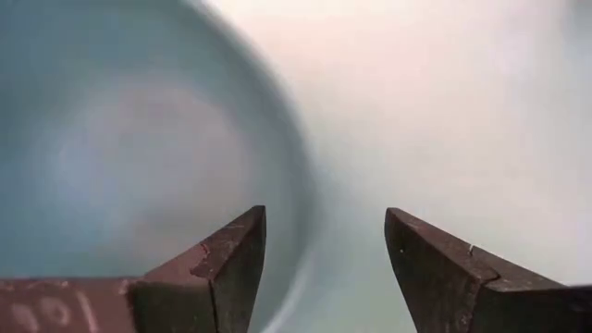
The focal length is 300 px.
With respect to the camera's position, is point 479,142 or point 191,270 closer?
point 191,270

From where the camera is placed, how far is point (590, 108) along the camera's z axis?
0.400ft

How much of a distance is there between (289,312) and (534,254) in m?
0.112

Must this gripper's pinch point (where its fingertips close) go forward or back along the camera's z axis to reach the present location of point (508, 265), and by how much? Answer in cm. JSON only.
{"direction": "back", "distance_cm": 4.6}

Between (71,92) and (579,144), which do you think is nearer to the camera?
(579,144)

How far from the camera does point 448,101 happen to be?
0.479 ft

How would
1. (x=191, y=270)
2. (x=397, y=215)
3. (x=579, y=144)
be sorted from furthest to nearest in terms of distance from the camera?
(x=579, y=144) > (x=397, y=215) > (x=191, y=270)

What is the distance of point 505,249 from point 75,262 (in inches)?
7.57

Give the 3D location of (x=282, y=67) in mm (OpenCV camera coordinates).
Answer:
(-9, -57, 168)

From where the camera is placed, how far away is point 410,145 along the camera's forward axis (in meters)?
0.148

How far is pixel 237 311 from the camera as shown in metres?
0.073

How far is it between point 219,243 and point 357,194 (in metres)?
0.093

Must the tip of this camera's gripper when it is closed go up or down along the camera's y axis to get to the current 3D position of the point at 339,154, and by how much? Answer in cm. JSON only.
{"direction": "up", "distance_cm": 2.6}

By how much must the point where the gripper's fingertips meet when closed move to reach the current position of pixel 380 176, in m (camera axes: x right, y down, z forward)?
(0.031, -0.014, 0.041)

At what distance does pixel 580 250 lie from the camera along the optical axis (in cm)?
11.2

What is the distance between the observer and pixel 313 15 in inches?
6.79

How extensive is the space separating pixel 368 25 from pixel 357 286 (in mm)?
145

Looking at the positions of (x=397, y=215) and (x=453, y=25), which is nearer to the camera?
(x=397, y=215)

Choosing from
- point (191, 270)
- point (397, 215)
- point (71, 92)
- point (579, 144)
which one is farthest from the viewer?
point (71, 92)

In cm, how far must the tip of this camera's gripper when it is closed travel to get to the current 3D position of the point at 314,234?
5.0

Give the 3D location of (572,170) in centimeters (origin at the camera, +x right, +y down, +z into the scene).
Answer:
(11.1, 0.1, 11.9)

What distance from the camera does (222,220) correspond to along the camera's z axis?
0.154 metres

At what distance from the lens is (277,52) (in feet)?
0.554

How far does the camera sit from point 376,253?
14.2 cm

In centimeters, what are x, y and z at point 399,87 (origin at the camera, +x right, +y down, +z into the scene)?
(5.4, -4.3, 15.8)

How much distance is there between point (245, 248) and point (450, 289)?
0.050 meters

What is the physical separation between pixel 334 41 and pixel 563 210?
0.139 metres
